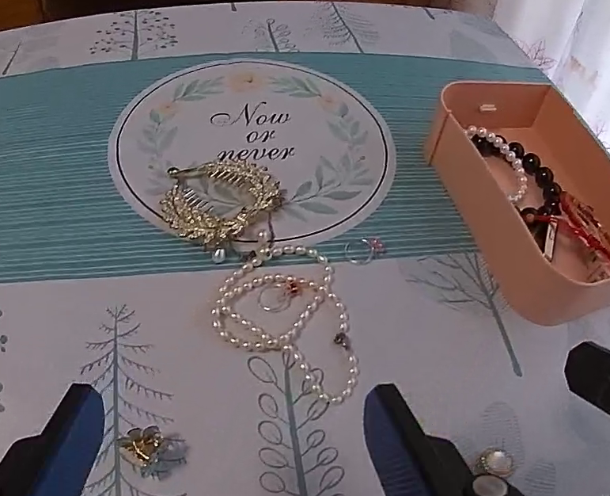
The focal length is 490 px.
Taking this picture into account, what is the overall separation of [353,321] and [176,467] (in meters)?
0.120

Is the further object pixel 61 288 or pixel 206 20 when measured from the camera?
pixel 206 20

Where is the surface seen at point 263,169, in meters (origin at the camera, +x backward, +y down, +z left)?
(-0.312, -0.051, 0.027)

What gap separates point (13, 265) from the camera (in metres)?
0.255

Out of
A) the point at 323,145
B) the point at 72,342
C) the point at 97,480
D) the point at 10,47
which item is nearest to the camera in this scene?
the point at 97,480

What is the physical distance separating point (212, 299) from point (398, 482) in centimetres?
18.7

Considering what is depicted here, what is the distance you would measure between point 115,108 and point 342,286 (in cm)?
22.6

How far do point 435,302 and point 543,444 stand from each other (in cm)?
10.5

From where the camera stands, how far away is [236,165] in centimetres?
31.3

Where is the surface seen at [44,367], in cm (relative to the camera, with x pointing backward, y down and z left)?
(-22.2, 6.3, 13.4)

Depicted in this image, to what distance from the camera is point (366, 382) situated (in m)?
0.242

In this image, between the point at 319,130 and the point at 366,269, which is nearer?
the point at 366,269

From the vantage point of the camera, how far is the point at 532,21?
2.184 ft

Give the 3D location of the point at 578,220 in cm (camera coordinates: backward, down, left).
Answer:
(-28.4, -1.8, -18.2)

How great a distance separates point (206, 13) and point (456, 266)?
360 mm

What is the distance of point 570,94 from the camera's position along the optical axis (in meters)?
0.574

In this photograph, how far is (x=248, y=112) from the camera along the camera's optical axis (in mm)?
360

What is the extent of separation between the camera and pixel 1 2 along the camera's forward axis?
809 mm

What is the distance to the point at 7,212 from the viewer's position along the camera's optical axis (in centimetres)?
27.8

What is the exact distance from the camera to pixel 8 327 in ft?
0.758

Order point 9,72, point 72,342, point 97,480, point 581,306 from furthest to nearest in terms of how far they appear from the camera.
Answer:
point 9,72, point 581,306, point 72,342, point 97,480

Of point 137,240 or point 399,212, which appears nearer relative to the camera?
point 137,240

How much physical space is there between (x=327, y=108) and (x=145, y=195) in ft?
0.528
